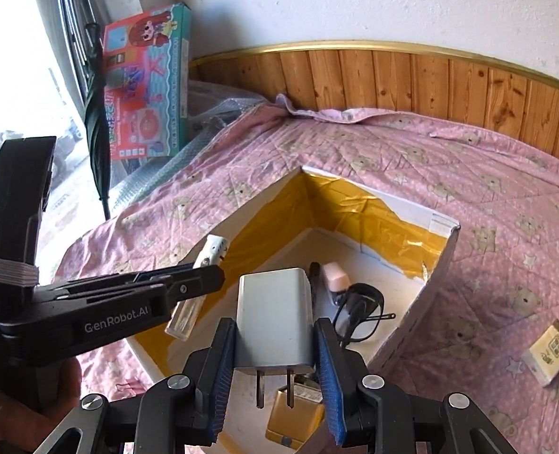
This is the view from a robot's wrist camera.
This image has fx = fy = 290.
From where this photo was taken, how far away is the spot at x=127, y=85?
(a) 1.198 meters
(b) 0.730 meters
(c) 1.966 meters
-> b
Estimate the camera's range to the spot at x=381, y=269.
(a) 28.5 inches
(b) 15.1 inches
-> b
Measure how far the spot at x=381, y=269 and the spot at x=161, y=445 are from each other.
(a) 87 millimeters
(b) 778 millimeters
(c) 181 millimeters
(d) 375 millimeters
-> d
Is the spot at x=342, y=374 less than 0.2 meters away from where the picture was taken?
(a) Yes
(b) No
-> a
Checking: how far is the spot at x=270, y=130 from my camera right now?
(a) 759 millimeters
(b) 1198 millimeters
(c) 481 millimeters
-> a
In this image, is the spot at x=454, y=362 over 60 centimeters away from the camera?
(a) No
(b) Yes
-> a
